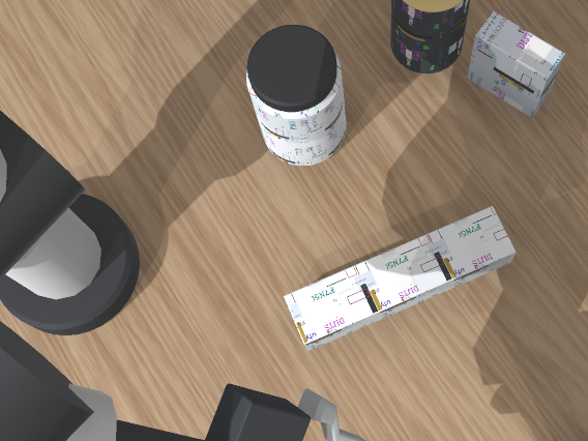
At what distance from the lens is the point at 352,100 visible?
87.8 centimetres

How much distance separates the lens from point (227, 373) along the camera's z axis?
2.674 feet

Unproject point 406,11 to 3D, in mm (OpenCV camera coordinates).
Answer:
(92, -170, 784)

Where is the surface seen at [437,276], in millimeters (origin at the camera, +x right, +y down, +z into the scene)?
(118, 46, 786)

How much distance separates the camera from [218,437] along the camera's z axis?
552 millimetres

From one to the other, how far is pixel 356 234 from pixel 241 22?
0.24 meters

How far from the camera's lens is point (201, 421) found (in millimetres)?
805

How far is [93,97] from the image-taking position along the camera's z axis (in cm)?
90.2

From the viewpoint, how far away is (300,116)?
75.5cm

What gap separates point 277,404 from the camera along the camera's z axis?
557 mm

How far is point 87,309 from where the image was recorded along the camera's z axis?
2.644 ft

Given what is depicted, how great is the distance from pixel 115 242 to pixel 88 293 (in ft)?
0.16

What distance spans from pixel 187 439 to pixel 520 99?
1.511ft

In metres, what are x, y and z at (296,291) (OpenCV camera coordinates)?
(0.002, 0.059, 0.793)

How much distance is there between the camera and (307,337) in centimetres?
78.0
